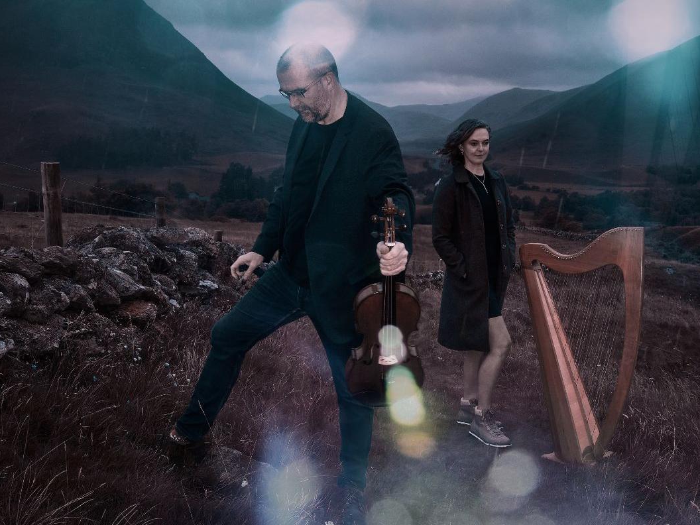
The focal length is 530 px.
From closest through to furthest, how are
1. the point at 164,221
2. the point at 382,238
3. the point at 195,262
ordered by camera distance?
1. the point at 382,238
2. the point at 195,262
3. the point at 164,221

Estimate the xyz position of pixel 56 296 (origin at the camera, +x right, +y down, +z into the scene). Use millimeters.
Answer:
(-1965, 230, 3718)

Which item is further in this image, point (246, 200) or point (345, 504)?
point (246, 200)

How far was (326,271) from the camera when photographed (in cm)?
241

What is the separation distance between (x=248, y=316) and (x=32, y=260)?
82.5 inches

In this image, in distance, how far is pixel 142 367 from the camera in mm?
3742

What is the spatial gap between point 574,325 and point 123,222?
18.9m

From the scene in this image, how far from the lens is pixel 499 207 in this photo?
382 centimetres

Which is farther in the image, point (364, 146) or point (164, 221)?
point (164, 221)

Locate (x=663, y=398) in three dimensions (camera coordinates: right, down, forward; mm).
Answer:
(3116, 1356, 5042)

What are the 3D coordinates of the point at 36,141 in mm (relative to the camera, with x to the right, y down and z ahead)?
(-37911, -14690, 67346)

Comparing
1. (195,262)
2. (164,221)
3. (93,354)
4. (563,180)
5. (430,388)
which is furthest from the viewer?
(563,180)

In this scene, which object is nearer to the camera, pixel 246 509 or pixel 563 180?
pixel 246 509

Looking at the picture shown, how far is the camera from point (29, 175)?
198ft

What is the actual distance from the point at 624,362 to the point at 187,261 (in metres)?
4.91

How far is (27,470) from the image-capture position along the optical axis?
85.4 inches

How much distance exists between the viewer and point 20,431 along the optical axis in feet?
8.49

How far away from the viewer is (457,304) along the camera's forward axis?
12.8 feet

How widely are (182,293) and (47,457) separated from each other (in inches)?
142

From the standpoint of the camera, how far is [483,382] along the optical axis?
397 centimetres

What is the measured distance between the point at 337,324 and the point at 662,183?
248ft

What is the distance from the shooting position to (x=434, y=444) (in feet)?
12.9

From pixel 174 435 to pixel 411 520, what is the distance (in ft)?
4.50
